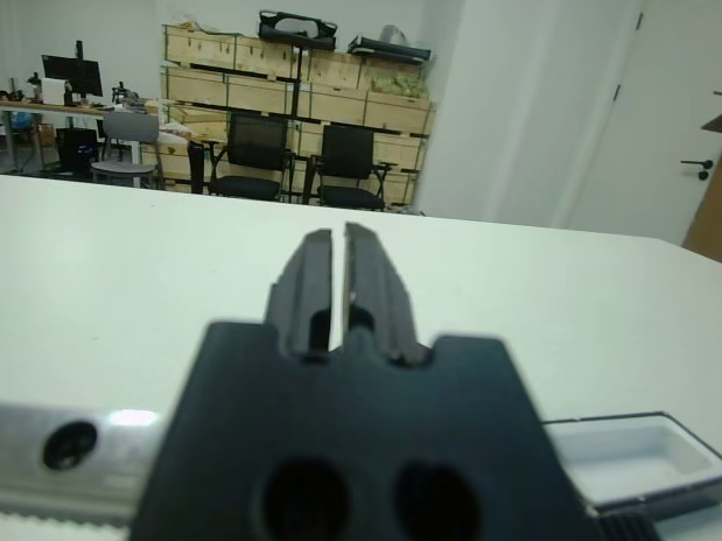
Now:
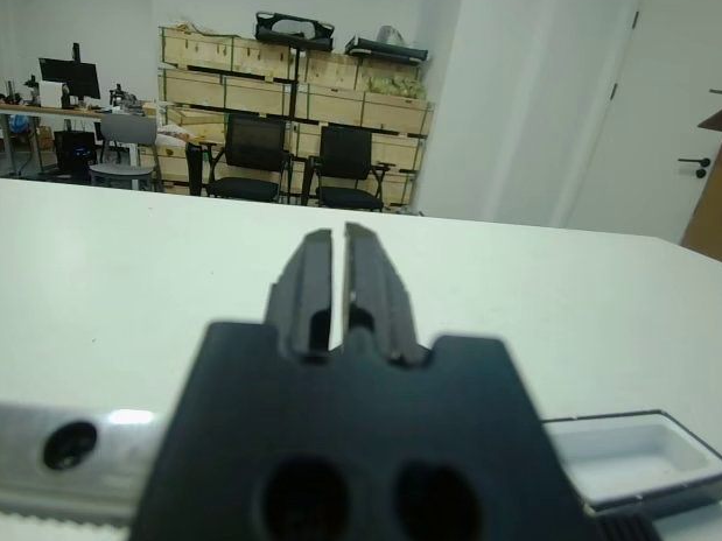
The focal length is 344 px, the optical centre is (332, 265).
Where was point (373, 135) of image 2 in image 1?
[375, 135]
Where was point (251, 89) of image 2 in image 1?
[253, 87]
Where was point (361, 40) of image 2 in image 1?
[363, 39]
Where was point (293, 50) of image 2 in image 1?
[296, 49]
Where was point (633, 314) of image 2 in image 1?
[636, 315]
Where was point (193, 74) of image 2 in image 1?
[195, 72]
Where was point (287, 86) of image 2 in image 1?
[289, 85]
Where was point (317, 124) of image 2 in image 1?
[319, 123]
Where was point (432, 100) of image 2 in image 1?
[434, 100]
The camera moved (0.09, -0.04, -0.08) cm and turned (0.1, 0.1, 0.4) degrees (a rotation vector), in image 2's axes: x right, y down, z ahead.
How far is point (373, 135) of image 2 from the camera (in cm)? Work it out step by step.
Same point in image 1: (375, 135)
Lens distortion: small
Corrected for the turn = (375, 135) rotated by (-0.1, -0.1, -0.4) degrees = (373, 135)
Parallax in x = 373 − 373 = 0 px, too small to triangulate
Estimated depth ≈ 281.5 cm
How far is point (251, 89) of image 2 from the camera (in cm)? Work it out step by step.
Same point in image 1: (253, 87)
Lens distortion: small
Corrected for the turn = (253, 87) rotated by (-0.1, -0.1, -0.4) degrees = (251, 88)
Parallax in y = 88 − 89 = -1 px, too small to triangulate
Estimated depth ≈ 280.3 cm
